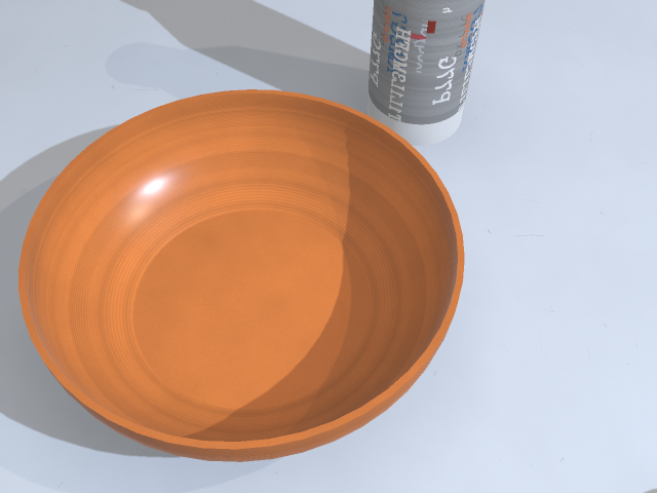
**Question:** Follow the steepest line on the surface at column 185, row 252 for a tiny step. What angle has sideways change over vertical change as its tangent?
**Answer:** 90 degrees

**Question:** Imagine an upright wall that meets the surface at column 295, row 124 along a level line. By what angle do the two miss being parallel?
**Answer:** 18 degrees

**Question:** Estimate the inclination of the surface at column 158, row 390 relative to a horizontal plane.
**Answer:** 29 degrees

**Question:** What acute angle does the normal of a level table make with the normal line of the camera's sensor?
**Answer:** 37 degrees

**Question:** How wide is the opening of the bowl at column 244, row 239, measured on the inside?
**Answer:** 16.3 centimeters

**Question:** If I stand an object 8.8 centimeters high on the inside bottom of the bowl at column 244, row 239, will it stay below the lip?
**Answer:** no

